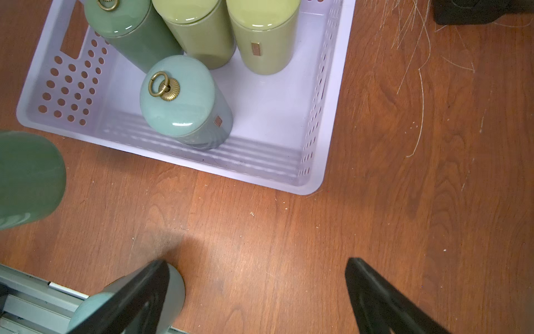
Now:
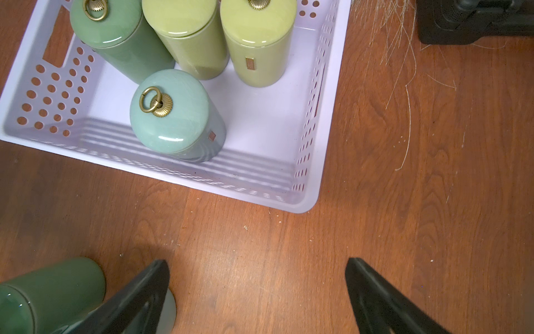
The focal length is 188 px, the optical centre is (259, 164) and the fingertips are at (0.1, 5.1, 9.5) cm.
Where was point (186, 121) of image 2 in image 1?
[193, 106]
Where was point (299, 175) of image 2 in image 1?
[305, 160]
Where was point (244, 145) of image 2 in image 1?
[250, 133]
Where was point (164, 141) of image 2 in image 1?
[172, 125]
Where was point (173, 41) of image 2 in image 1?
[180, 29]
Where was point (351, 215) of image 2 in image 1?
[358, 203]
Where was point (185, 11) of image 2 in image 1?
out of view
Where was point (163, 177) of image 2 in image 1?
[173, 161]
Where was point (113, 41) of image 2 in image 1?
[123, 30]
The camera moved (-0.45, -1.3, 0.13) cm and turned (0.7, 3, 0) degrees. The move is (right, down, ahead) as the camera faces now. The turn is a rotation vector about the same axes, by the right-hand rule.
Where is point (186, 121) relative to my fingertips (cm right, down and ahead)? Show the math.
Same point in image 1: (193, 106)
Lens distortion: small, but non-square pixels can throw off triangulation
Estimated depth ≈ 17.4 cm
Right of the camera ≈ -6.8 cm
Down from the camera ≈ -3.7 cm
Offset = (right, down, depth) - fingertips = (-6.8, -3.7, 17.4) - (0.1, 5.1, 9.5) = (-6.9, -8.8, 7.9) cm
Between the fingers? no
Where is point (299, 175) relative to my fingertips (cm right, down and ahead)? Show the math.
Same point in image 1: (305, 160)
Lens distortion: small, but non-square pixels can throw off triangulation
Estimated depth ≈ 21.1 cm
Right of the camera ≈ 4.4 cm
Down from the camera ≈ 1.1 cm
Offset = (right, down, depth) - fingertips = (4.4, 1.1, 21.1) - (0.1, 5.1, 9.5) = (4.3, -4.0, 11.6) cm
Between the fingers? no
